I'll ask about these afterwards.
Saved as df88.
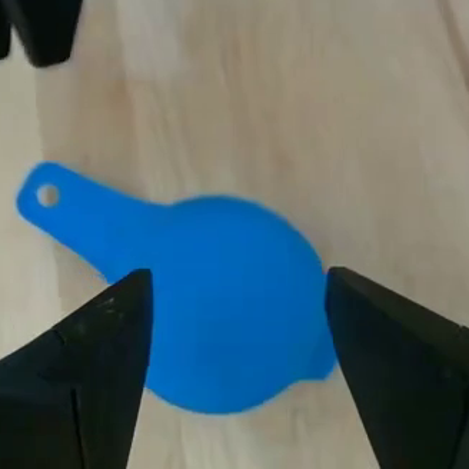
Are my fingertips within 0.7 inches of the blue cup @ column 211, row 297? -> No
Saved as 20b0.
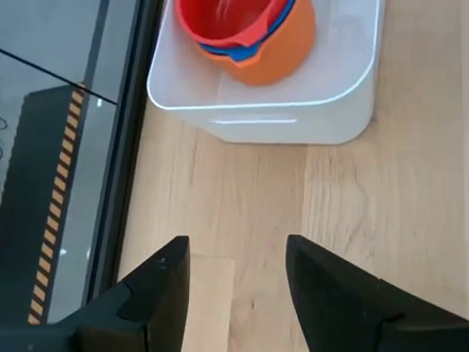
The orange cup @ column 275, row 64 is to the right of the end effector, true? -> Yes
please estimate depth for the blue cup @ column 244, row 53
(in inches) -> 8.7 inches
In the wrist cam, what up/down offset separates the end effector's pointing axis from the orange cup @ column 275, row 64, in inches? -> 2.3 inches up
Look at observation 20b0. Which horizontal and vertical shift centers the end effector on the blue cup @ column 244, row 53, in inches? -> 0.5 inches right, 2.6 inches up
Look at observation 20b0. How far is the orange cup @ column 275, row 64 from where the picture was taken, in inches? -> 9.4 inches
